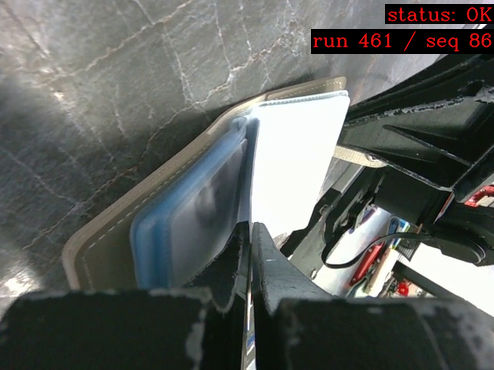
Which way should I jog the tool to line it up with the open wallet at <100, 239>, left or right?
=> Left.
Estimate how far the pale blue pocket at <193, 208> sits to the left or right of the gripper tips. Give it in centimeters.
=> Just about 1.8 cm to the left.
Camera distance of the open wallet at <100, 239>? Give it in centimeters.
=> Roughly 10.9 cm.
